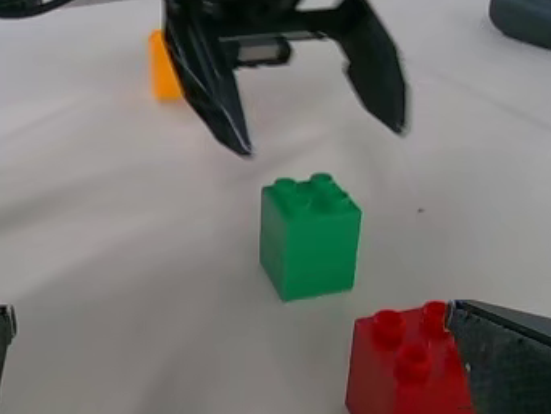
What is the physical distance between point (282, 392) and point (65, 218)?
0.156 meters

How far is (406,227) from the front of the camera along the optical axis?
303 mm

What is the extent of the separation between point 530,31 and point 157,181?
0.371 metres

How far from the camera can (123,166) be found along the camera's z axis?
1.174 ft

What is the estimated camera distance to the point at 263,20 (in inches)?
12.08

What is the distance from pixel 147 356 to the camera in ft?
0.745

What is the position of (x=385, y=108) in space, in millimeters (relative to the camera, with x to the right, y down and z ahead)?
(51, -46, 312)

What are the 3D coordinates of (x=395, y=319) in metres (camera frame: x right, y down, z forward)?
(0.034, 0.032, 0.185)

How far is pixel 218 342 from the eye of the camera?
0.236 meters

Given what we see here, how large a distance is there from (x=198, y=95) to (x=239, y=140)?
0.030 meters

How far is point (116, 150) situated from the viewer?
378mm

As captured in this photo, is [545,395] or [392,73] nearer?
[545,395]

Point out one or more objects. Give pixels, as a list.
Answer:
- orange cube [163, 65]

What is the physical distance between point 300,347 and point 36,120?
10.69 inches

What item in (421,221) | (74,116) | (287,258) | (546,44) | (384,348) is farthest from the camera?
(546,44)

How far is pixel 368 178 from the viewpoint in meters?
0.339

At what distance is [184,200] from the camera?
12.71 inches

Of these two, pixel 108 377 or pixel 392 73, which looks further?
pixel 392 73
